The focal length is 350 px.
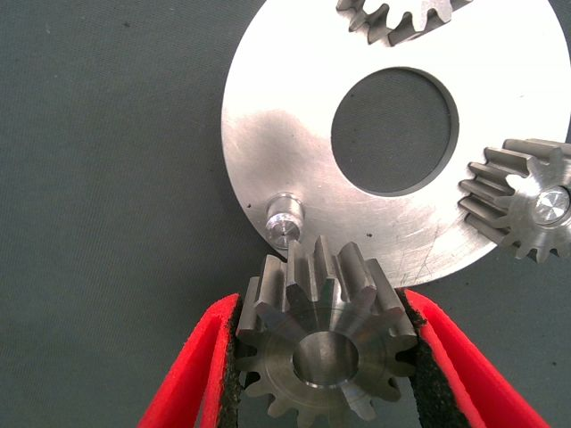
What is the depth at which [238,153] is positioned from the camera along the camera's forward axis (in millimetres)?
131

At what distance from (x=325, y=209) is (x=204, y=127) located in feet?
0.188

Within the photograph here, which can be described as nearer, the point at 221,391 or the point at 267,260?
the point at 221,391

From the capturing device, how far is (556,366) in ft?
0.559

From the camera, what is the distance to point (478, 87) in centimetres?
12.3

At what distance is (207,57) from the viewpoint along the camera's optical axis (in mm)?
126

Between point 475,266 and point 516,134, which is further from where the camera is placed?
point 475,266

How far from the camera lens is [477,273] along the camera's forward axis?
0.506ft

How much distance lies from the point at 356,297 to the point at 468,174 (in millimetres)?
88

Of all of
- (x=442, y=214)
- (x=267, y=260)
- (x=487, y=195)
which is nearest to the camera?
(x=267, y=260)

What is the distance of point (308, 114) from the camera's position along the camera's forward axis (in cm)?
12.7

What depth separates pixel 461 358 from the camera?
0.070 metres

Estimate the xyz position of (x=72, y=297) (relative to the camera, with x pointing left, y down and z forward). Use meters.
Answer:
(0.099, 0.035, 0.156)

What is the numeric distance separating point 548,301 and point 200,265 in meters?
0.162

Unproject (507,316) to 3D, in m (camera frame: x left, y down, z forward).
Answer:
(-0.104, 0.046, 0.162)

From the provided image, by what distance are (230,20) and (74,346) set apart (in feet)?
0.531

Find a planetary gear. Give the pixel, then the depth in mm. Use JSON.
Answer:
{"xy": [323, 342], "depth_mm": 81}

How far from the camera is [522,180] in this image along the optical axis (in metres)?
0.107
